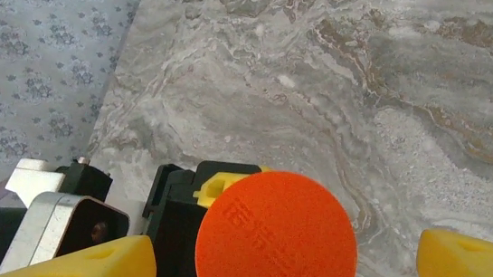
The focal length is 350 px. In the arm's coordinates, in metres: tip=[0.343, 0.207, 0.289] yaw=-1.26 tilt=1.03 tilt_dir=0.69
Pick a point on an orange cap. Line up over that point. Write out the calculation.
Orange cap: pixel (277, 244)
Spot straight below the gripper: (303, 253)
Error right in the image ≈ -0.007 m
Error up in the image ≈ 0.003 m
Image right, in the arm's axes = (cos(yaw), sin(yaw)) = (cos(-1.26), sin(-1.26)) = (0.306, -0.952)
Image up, in the arm's axes = (-sin(yaw), cos(yaw)) = (0.952, 0.306)
Move = error right × image right + error up × image up = -0.007 × (0.306, -0.952) + 0.003 × (0.952, 0.306) = (0.001, 0.008) m
Target = tip + move = (0.343, 0.207) + (0.001, 0.008) = (0.344, 0.215) m
Distance to move = √(0.001² + 0.008²) = 0.008 m
Lined up before the move (within 0.02 m)? 0.008 < 0.02, so yes
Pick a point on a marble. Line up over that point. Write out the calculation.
Marble: pixel (380, 56)
Spot straight below the gripper: (303, 253)
Error right in the image ≈ -0.026 m (measured in the arm's xy plane; from this camera angle, the point appears right of the landing spot)
Error up in the image ≈ 0.236 m
Image right, in the arm's axes = (cos(yaw), sin(yaw)) = (cos(-1.26), sin(-1.26)) = (0.306, -0.952)
Image up, in the arm's axes = (-sin(yaw), cos(yaw)) = (0.952, 0.306)
Move = error right × image right + error up × image up = -0.026 × (0.306, -0.952) + 0.236 × (0.952, 0.306) = (0.217, 0.097) m
Target = tip + move = (0.343, 0.207) + (0.217, 0.097) = (0.560, 0.304) m
Distance to move = √(0.217² + 0.097²) = 0.238 m
Lined up before the move (within 0.02 m)? 0.238 ≥ 0.02, so no
